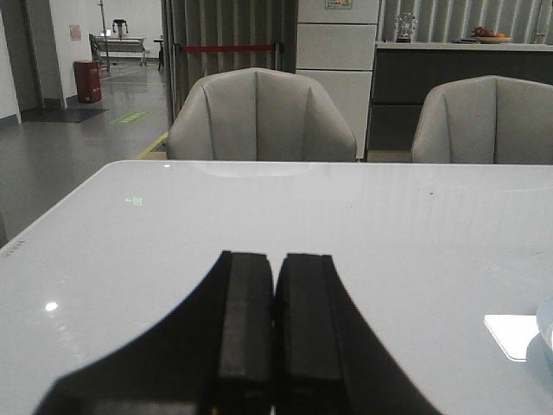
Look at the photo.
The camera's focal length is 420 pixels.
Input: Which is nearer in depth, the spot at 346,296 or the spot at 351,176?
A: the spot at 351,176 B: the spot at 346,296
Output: B
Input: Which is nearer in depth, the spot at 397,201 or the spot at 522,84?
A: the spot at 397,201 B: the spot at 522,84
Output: A
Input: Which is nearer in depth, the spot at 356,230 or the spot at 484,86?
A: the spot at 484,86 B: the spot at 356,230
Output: B
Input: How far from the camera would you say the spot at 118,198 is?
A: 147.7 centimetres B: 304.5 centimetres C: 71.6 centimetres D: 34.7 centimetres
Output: C
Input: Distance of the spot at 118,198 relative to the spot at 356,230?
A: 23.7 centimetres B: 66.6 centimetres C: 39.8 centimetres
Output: C
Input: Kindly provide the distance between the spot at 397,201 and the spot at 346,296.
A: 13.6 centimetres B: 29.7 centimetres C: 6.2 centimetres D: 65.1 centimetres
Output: D
